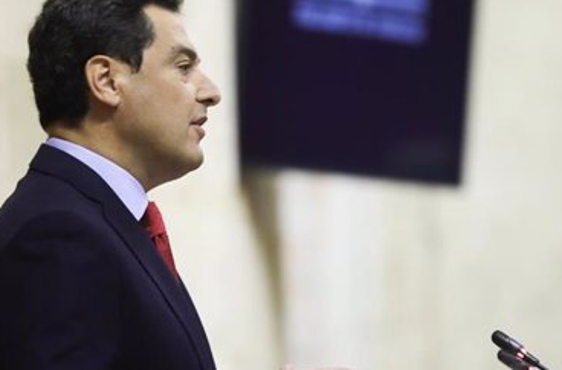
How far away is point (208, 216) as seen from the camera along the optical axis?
11.5 metres

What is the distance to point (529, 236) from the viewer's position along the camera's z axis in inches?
641

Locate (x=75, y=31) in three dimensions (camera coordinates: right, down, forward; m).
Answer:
(-0.34, -0.25, 5.92)

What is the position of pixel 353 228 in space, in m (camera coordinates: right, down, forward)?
(0.30, 0.18, 14.75)

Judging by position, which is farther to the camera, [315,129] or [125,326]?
[315,129]

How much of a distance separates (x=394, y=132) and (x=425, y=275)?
2.92 metres

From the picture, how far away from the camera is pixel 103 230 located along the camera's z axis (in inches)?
216

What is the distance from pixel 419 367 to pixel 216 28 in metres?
4.38

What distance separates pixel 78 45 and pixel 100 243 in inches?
22.8

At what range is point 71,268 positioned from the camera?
17.5 ft

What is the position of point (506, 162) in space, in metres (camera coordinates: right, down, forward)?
(1.02, -0.10, 16.31)

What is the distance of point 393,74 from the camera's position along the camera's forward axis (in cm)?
1317

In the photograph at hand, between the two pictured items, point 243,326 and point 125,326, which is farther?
point 243,326

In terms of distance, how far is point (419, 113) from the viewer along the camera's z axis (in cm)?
1327

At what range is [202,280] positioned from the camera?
1123cm

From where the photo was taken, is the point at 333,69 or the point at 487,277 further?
the point at 487,277

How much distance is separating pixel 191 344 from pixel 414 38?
7748 mm

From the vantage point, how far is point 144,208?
5.91 meters

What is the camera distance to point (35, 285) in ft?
17.3

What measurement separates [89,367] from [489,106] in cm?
1120

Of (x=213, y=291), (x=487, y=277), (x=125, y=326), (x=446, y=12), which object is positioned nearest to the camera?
(x=125, y=326)

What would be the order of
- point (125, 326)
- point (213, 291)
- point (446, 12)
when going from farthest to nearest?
point (446, 12), point (213, 291), point (125, 326)

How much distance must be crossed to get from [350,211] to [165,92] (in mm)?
8701
